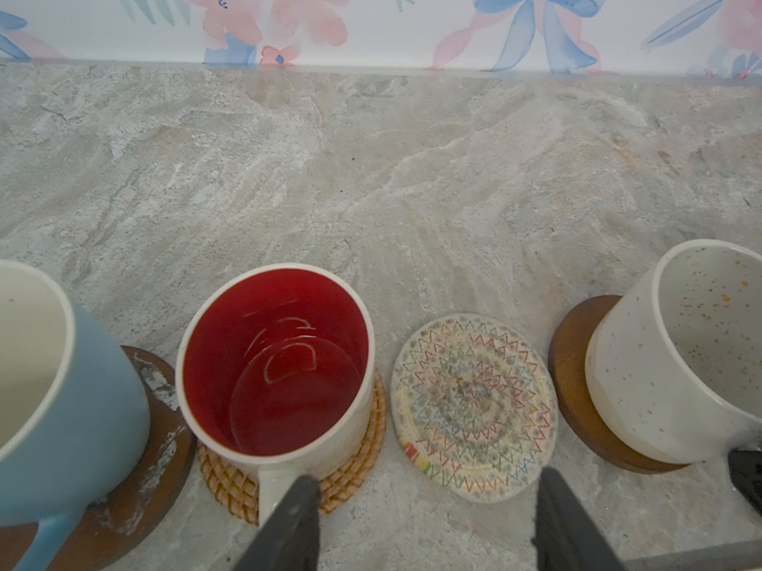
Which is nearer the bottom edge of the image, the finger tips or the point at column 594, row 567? The point at column 594, row 567
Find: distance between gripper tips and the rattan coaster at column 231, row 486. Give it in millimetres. 187 mm
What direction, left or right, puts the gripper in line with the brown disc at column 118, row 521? Left
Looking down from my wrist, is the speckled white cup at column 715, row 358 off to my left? No
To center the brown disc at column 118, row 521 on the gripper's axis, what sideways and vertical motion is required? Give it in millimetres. 147 mm left, 124 mm down
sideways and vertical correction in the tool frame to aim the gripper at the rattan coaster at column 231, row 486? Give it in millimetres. 99 mm left, 126 mm down
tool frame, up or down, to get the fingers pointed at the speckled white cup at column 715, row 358 Down
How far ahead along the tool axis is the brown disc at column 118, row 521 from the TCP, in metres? 0.08 m
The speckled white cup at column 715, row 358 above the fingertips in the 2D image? Yes
